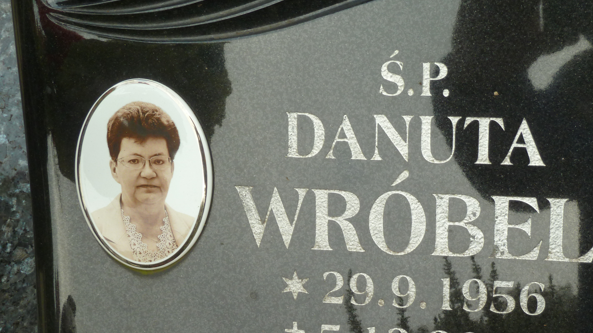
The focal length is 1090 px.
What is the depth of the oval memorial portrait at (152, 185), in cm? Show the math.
Edges: (143, 79), (143, 271)
True size ≈ 11.8 cm
Size in pixels = 271 - 79 = 192 px
Distance from the camera = focal length × true size / size in pixels = 1090 × 11.8 / 192 = 67.0 cm
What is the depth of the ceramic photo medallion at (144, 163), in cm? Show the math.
Edges: (146, 79), (146, 271)
True size ≈ 11.8 cm
Size in pixels = 271 - 79 = 192 px
Distance from the camera = focal length × true size / size in pixels = 1090 × 11.8 / 192 = 67.0 cm
